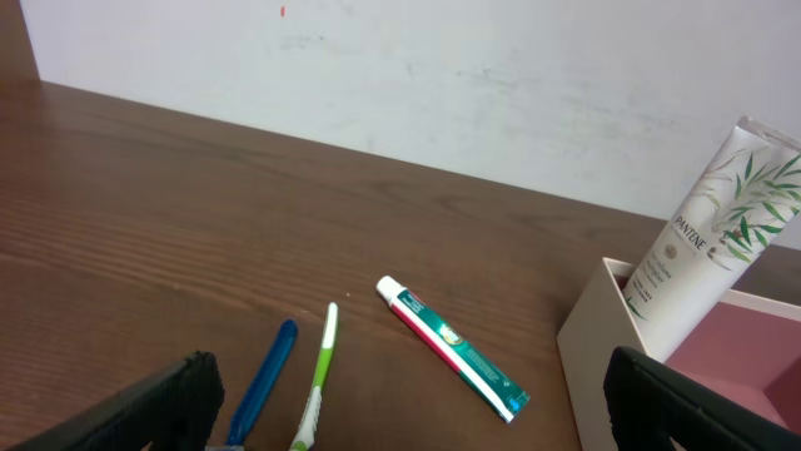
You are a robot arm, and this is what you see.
Prompt: Sweeping a ruler's edge top-to-bottom across the picture, which object does it meet first, the white cap at <388, 287> or the toothpaste tube?
Response: the white cap

Prompt: With y pointing up, when moving the mouse from the toothpaste tube to the white cap at <388, 287>, is the vertical offset positive or negative?
Response: positive

